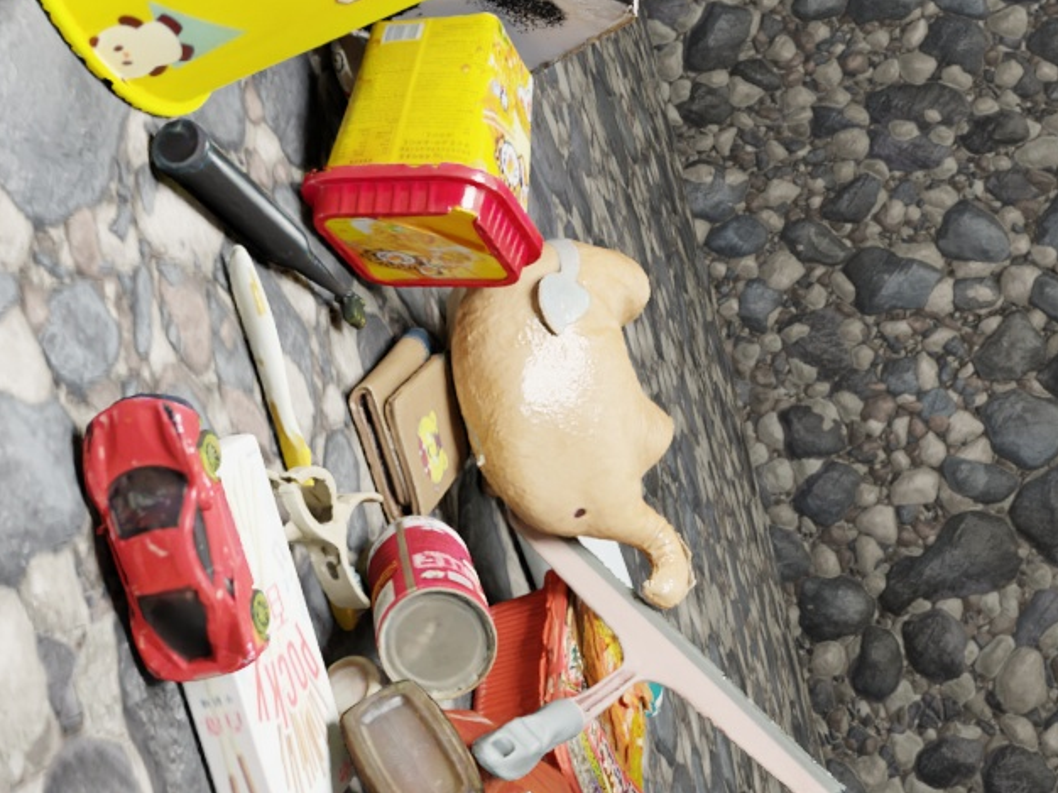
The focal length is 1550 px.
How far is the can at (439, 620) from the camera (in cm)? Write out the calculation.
Edges: (413, 516), (442, 702)
Actual size ≈ 9.0 cm
Size in pixels = √((442 − 413)² + (702 − 516)²) = 188 px
Distance from the camera = focal length × actual size ÷ size in pixels = 1550 × 9.0 ÷ 188 = 74.2 cm
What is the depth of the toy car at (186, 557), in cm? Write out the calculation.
Edges: (133, 395), (217, 677)
Actual size ≈ 10.5 cm
Size in pixels = √((217 − 133)² + (677 − 395)²) = 294 px
Distance from the camera = focal length × actual size ÷ size in pixels = 1550 × 10.5 ÷ 294 = 55.4 cm
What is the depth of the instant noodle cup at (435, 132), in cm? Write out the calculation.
Edges: (423, 18), (423, 287)
Actual size ≈ 14.8 cm
Size in pixels = 287 − 18 = 269 px
Distance from the camera = focal length × actual size ÷ size in pixels = 1550 × 14.8 ÷ 269 = 85.3 cm
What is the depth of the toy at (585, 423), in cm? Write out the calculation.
Edges: (589, 243), (650, 605)
Actual size ≈ 21.6 cm
Size in pixels = √((650 − 589)² + (605 − 243)²) = 367 px
Distance from the camera = focal length × actual size ÷ size in pixels = 1550 × 21.6 ÷ 367 = 91.2 cm
